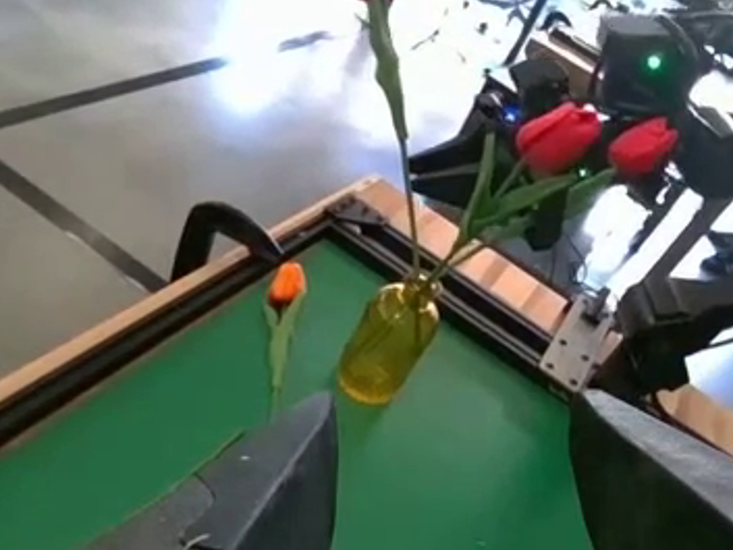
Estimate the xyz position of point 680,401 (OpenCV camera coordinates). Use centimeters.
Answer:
(37.2, 15.0, 77.5)

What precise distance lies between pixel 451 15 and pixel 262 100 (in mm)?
2146

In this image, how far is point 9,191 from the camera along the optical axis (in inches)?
74.44

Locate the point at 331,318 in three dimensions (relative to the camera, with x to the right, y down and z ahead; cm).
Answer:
(-3.5, 4.4, 67.3)

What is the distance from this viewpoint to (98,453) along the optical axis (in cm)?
47.9

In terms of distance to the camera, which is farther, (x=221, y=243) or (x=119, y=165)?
(x=119, y=165)

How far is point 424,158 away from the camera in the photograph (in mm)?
557

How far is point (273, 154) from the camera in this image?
8.383ft

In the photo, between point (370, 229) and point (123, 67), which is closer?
point (370, 229)

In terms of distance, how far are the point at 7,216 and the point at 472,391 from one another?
1.581 metres

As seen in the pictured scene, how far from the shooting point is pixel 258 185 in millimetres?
2362

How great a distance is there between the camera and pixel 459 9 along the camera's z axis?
4492 mm

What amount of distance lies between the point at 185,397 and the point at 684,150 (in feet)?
1.451

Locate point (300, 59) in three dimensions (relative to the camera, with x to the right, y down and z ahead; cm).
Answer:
(-31.8, -104.0, 331.8)

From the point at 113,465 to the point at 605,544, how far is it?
45.2 centimetres

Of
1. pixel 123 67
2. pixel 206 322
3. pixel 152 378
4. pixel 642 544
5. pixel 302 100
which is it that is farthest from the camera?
pixel 302 100

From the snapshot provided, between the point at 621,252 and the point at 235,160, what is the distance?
1583mm

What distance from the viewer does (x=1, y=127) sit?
209.2cm

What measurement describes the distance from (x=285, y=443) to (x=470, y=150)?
495 mm

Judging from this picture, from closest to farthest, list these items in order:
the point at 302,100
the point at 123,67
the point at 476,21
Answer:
1. the point at 123,67
2. the point at 302,100
3. the point at 476,21

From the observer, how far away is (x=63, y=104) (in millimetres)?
2297

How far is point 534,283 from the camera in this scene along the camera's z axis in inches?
33.93

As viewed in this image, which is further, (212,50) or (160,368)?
(212,50)
